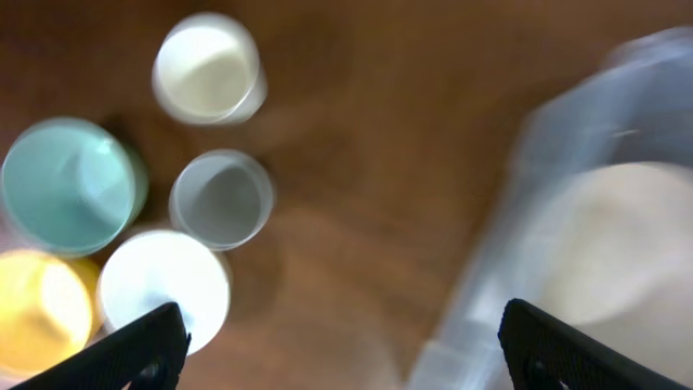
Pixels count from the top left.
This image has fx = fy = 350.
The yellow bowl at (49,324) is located 43.0 centimeters from the end effector's fingertips.
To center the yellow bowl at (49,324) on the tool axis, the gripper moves 31.6 centimeters left and 21.3 centimeters down.
